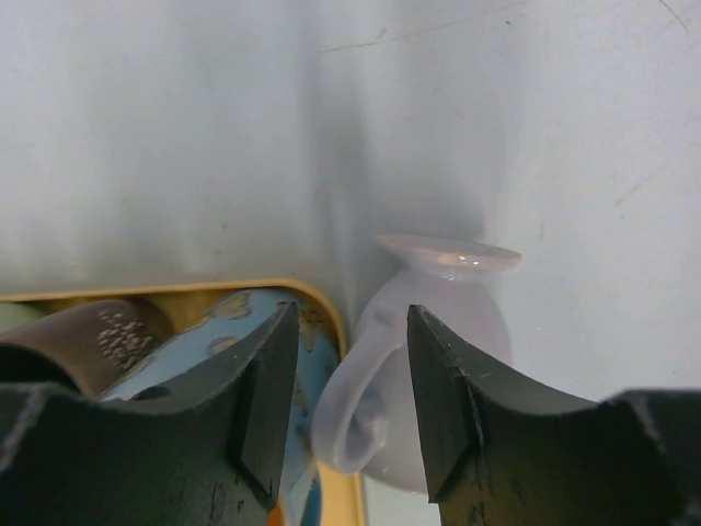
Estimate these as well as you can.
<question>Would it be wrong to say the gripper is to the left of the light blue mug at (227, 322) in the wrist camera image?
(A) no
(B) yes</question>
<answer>(B) yes</answer>
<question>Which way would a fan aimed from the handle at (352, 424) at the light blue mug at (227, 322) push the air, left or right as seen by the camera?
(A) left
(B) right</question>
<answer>(A) left</answer>
